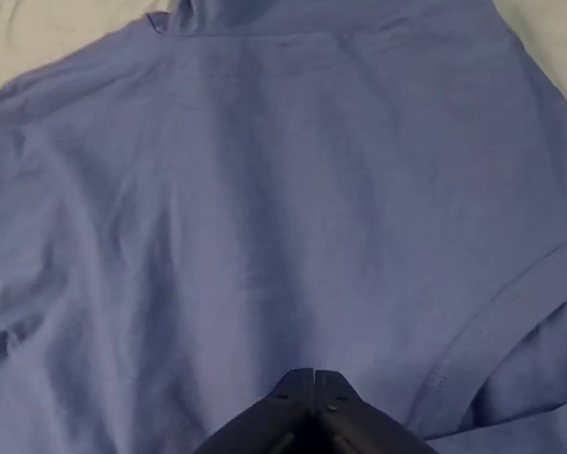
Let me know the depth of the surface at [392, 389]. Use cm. ~12.5 cm
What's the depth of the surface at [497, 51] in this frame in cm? ~16.4 cm
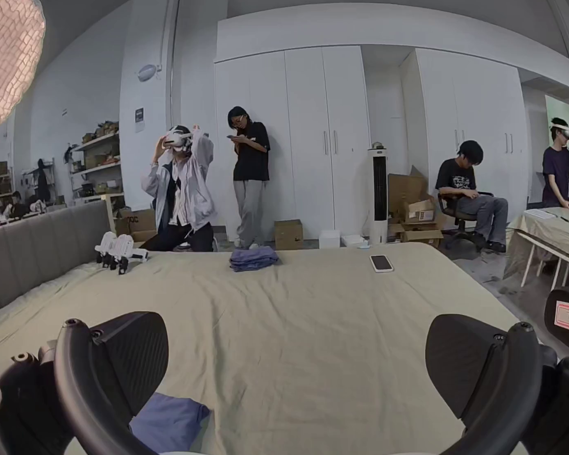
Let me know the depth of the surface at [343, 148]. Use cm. ~244.1 cm
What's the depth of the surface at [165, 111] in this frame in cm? ~267.9 cm
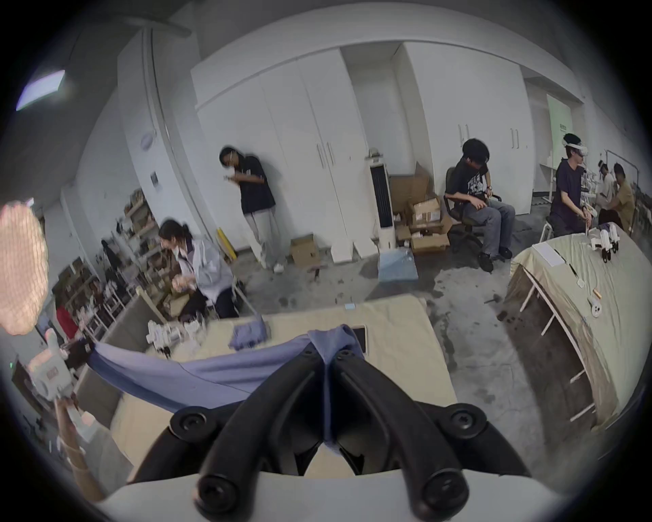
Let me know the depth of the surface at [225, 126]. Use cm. ~172.6 cm
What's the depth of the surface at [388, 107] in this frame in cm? ~200.4 cm
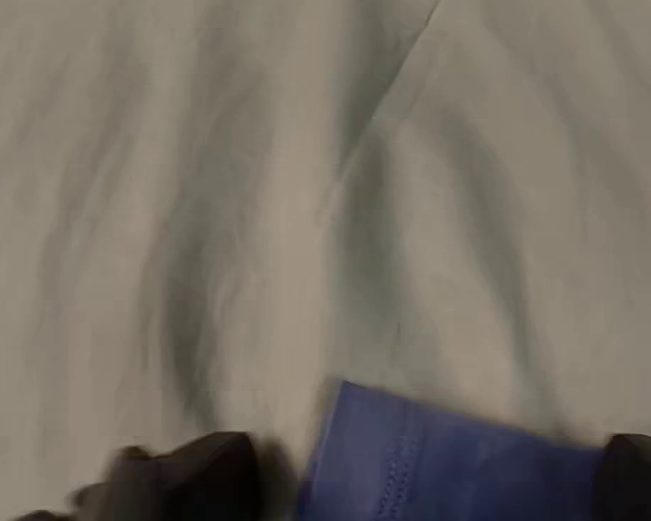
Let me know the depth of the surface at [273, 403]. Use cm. ~10.3 cm
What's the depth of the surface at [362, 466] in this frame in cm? ~9.3 cm
